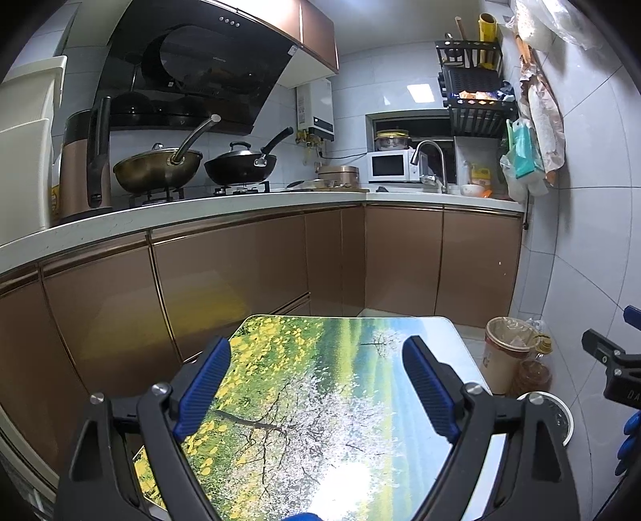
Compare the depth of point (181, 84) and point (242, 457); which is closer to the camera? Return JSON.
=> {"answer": "point (242, 457)"}
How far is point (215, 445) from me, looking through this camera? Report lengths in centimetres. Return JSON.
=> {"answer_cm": 28.3}
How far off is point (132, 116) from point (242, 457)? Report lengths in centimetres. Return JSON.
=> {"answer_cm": 116.8}
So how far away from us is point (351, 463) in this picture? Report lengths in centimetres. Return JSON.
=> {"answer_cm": 25.8}
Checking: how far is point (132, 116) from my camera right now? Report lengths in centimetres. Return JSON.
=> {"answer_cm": 64.3}
